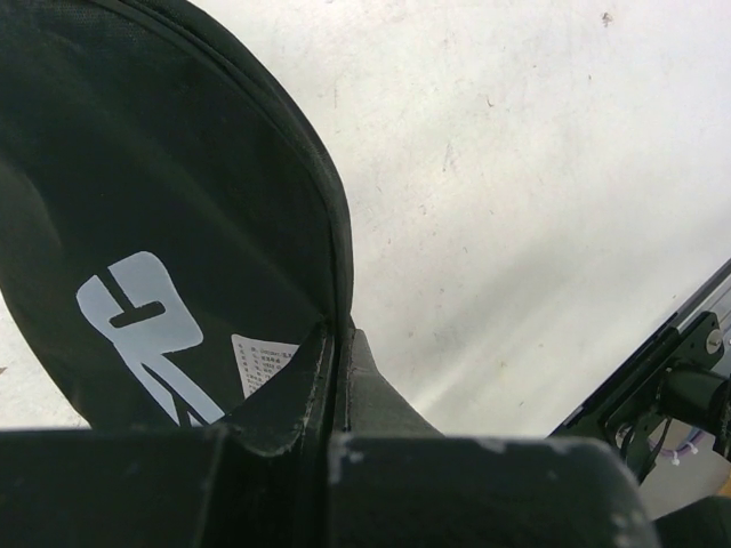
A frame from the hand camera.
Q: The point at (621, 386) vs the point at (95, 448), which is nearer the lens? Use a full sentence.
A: Checking the point at (621, 386) against the point at (95, 448), the one with less depth is the point at (95, 448).
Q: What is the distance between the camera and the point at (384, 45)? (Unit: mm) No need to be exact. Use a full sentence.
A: The z-distance from the camera to the point at (384, 45) is 342 millimetres.
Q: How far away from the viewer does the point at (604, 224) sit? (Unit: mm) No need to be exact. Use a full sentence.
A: The distance between the lens and the point at (604, 224) is 472 millimetres.
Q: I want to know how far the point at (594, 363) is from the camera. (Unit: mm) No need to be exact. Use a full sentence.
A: From where the picture was taken, the point at (594, 363) is about 502 millimetres away.
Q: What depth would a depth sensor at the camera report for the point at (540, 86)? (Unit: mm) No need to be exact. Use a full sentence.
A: In this image, the depth of the point at (540, 86) is roughly 408 millimetres.
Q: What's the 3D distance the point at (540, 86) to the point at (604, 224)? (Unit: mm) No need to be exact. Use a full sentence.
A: The Euclidean distance from the point at (540, 86) to the point at (604, 224) measures 150 millimetres.
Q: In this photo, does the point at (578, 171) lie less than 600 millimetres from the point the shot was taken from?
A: yes
